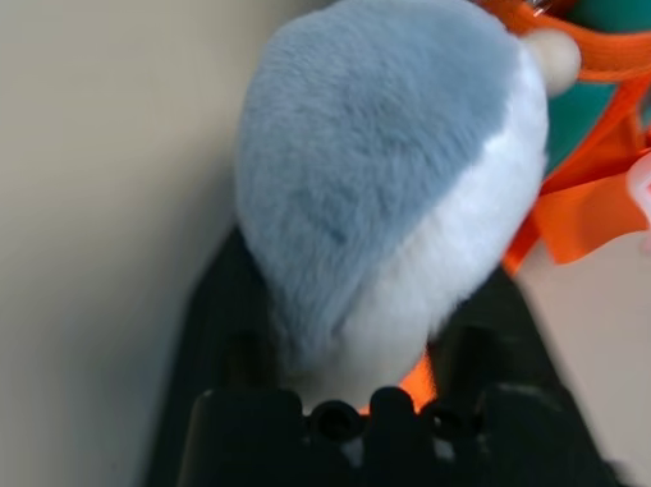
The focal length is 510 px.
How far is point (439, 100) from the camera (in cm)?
8.6
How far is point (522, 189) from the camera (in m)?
0.09
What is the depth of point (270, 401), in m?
0.07
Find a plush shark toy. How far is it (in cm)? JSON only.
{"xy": [393, 173], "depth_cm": 8.4}
